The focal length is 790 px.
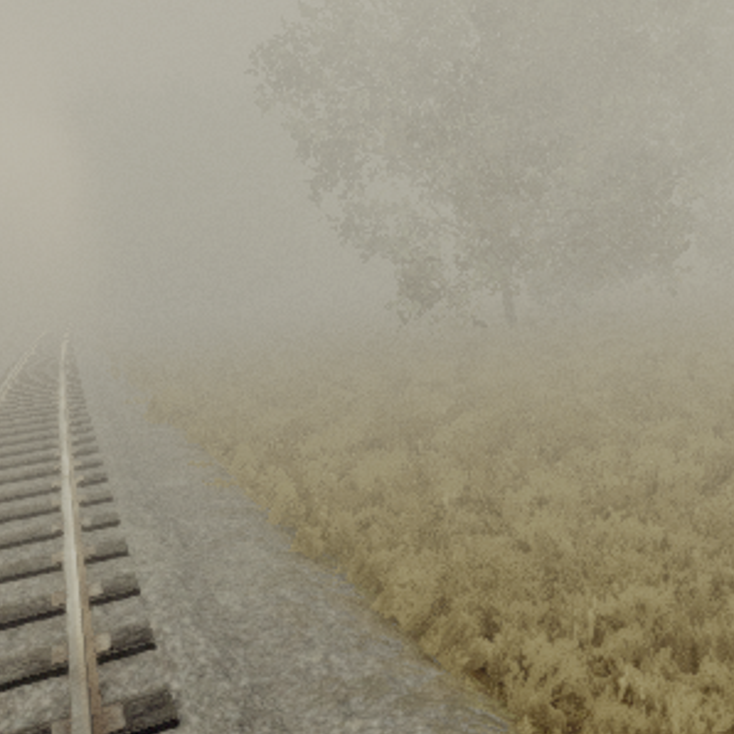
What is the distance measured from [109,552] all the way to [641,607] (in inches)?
202

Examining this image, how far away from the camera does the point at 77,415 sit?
1828 centimetres

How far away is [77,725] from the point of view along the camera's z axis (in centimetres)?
427

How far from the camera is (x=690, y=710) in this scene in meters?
4.18

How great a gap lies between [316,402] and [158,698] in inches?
497

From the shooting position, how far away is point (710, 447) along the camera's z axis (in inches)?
379

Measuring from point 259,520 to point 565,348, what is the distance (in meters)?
14.8

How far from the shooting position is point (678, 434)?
10715mm

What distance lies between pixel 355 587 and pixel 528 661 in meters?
2.35

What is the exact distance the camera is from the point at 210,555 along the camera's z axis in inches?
318

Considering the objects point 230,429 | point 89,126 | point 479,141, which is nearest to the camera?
point 230,429

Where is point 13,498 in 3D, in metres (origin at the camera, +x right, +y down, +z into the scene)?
(-4.59, 1.85, 11.03)

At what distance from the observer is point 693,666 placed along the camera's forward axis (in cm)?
531

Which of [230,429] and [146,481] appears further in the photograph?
[230,429]

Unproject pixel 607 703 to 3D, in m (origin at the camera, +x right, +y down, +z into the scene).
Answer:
(1.44, 2.03, 4.35)

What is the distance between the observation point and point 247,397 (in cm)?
1958

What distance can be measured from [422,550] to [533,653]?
2837 millimetres

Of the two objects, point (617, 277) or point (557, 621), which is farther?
point (617, 277)

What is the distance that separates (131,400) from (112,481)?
10.4m

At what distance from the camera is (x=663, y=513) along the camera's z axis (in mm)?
7375

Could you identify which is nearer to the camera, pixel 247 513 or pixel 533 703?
pixel 533 703

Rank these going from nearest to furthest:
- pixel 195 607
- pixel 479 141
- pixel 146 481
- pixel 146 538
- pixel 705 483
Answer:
pixel 195 607, pixel 146 538, pixel 705 483, pixel 146 481, pixel 479 141

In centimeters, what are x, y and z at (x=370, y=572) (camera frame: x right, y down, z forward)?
(3, 202, 752)
